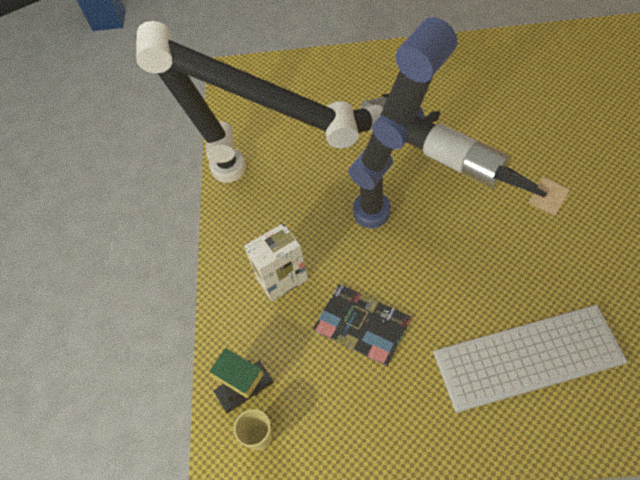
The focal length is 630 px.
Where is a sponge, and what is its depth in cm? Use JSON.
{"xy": [236, 372], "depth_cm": 122.7}
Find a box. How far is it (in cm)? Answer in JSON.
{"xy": [277, 262], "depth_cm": 128.2}
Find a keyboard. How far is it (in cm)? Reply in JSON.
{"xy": [528, 358], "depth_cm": 127.3}
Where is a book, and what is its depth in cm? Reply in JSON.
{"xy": [362, 324], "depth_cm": 134.8}
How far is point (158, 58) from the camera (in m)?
1.21
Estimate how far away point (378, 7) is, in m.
2.83
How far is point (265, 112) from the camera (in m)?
1.68
